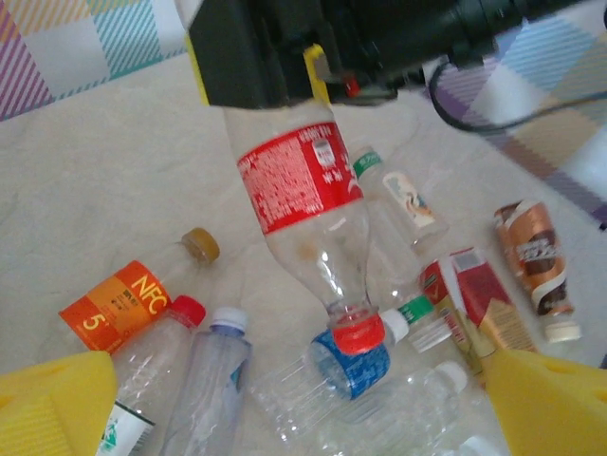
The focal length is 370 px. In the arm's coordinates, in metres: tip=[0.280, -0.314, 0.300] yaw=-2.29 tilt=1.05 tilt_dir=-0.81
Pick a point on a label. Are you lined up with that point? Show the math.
Label: pixel (298, 176)
Where the gripper would land if lowered vertically: (251, 446)
Offset right in the picture ≈ 0.007 m
Offset up in the picture ≈ 0.104 m
Picture right, in the arm's axes = (cos(yaw), sin(yaw)) = (cos(-2.29), sin(-2.29)) = (-0.659, -0.752)
Picture up, in the arm's axes = (-sin(yaw), cos(yaw)) = (0.752, -0.659)
Move = offset right × picture right + offset up × picture up = 0.007 × (-0.659, -0.752) + 0.104 × (0.752, -0.659) = (0.074, -0.074) m
Goal = tip + move = (0.280, -0.314) + (0.074, -0.074) = (0.354, -0.388) m
Length of the move = √(0.074² + (-0.074)²) = 0.105 m
Lined up (within 0.02 m)? 0.105 ≥ 0.02, so no
